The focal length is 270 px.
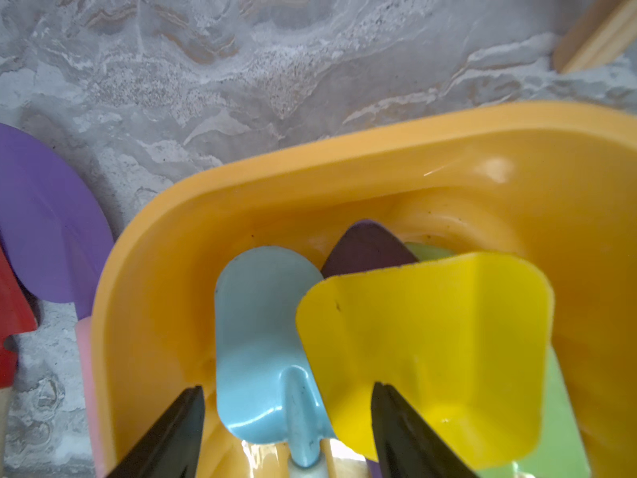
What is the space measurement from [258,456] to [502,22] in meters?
0.22

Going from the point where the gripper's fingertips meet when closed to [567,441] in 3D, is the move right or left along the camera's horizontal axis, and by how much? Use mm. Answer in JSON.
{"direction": "right", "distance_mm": 94}

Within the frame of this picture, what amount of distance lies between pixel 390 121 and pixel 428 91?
20mm

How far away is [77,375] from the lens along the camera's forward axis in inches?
5.73

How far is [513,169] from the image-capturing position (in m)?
0.09

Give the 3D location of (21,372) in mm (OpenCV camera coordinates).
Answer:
(-192, 80, 149)

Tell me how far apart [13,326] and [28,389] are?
4.0cm

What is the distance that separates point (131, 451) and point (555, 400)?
0.13 meters

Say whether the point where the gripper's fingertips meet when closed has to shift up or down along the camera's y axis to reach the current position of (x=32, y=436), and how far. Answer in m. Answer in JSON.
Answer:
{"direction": "down", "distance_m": 0.067}

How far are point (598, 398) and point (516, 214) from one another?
0.06 metres

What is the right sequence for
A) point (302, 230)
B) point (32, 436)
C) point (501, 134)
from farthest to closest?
1. point (32, 436)
2. point (302, 230)
3. point (501, 134)

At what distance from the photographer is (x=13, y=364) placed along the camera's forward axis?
5.69 inches

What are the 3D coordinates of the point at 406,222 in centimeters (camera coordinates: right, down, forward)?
(3.8, -0.7, 12.3)

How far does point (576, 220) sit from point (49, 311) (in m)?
0.26

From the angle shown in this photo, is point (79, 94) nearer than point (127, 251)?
No

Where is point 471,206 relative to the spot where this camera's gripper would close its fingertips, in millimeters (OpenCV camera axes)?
(72, -65, 24)

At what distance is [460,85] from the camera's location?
12.7 centimetres

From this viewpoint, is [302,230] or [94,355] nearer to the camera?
[94,355]

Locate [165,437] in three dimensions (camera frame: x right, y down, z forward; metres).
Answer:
(-0.039, 0.048, 0.063)

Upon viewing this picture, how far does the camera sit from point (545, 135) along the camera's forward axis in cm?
6.8

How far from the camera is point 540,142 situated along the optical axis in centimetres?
7.1

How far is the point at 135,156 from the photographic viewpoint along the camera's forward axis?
140 mm

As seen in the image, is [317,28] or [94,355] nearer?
[94,355]

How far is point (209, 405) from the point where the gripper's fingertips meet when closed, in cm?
4.6

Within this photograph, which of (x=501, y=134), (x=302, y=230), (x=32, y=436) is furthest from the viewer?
(x=32, y=436)

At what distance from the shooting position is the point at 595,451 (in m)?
0.10

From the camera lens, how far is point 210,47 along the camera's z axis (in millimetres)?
136
